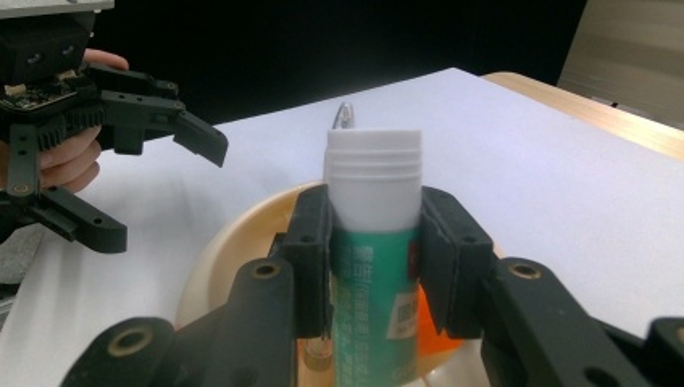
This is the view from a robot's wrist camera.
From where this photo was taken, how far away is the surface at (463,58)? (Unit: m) around 0.930 m
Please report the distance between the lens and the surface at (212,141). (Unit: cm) around 23.7 cm
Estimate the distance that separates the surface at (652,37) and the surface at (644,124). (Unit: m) around 1.160 m
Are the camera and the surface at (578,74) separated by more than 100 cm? yep
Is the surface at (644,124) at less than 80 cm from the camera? yep
